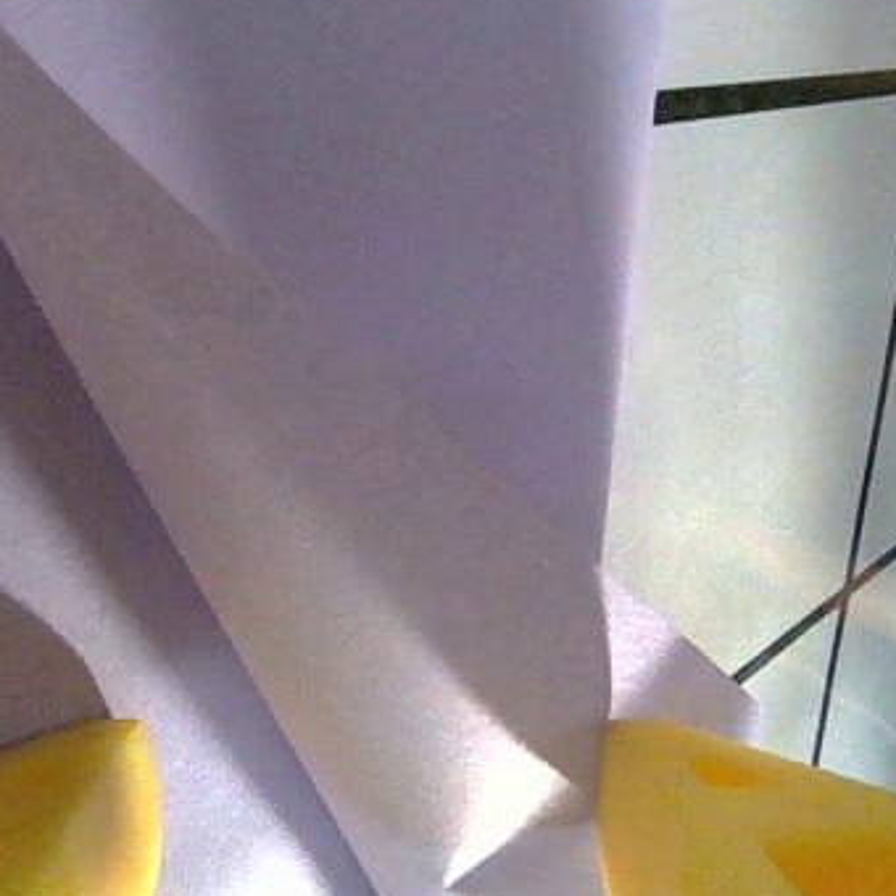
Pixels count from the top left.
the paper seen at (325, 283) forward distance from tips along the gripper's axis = 20 mm
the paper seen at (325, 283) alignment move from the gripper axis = 4 mm to the left and 39 mm up
